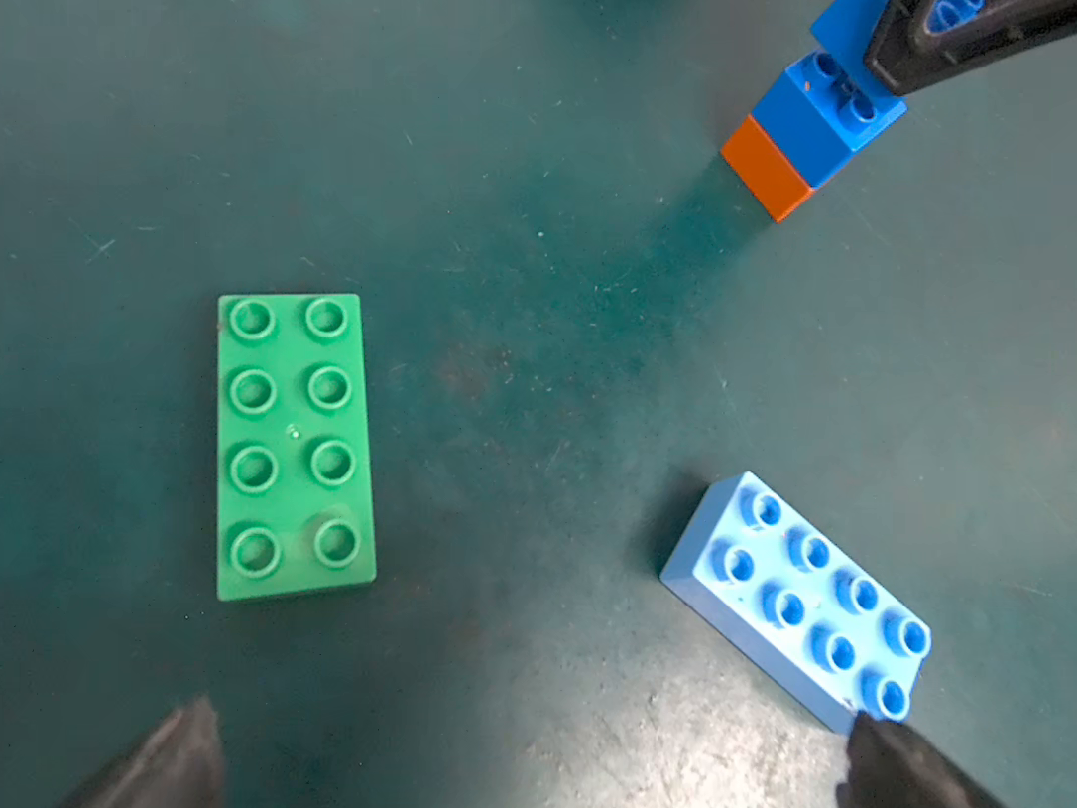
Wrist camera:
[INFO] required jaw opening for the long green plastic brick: 3.1 cm.
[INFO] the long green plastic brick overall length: 6.2 cm.
